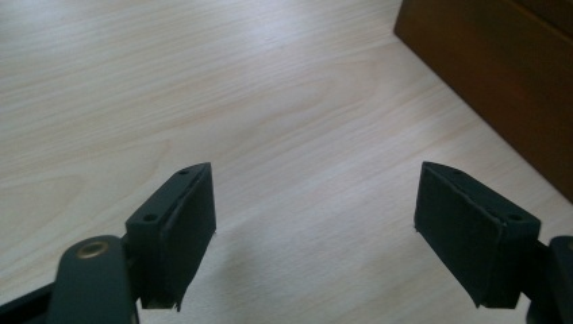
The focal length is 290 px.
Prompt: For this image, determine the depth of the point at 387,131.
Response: approximately 15.0 cm

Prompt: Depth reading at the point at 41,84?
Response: approximately 16.6 cm

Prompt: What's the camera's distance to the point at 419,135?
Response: approximately 14.9 cm

